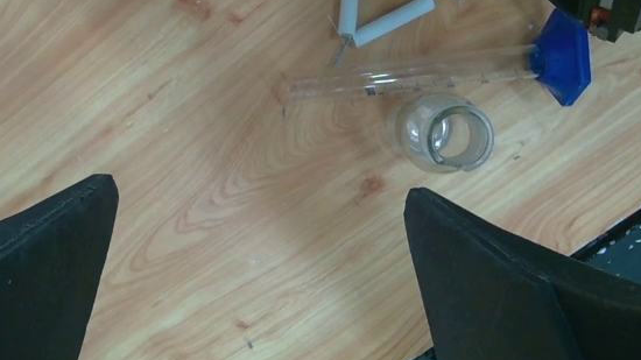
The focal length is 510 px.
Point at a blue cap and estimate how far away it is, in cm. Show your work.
Location: (562, 56)
Edge pixels: (539, 38), (590, 79)
Apparent span = sqrt((590 - 539)^2 + (79 - 38)^2) = 65 px
Actual span ≈ 3.8 cm
Depth = focal length * actual span / apparent span = 510 * 3.8 / 65 = 29.8 cm
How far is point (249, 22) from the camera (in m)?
0.329
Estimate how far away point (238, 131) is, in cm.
33.6
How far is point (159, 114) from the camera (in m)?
0.338
